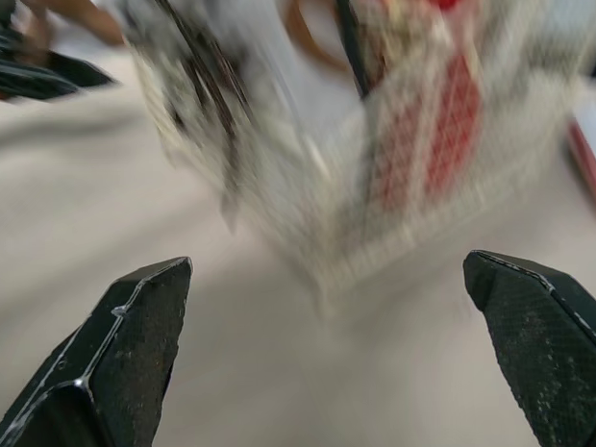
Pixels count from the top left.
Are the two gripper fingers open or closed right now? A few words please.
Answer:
open, spread apart
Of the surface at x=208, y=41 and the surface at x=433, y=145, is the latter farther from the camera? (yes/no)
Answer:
Yes
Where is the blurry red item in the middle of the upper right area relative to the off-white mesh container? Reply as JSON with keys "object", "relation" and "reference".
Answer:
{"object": "red item", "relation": "in", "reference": "off-white mesh container"}
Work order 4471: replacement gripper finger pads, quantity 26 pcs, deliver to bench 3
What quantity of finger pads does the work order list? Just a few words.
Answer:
26 pcs
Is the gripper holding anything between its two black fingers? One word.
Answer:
No
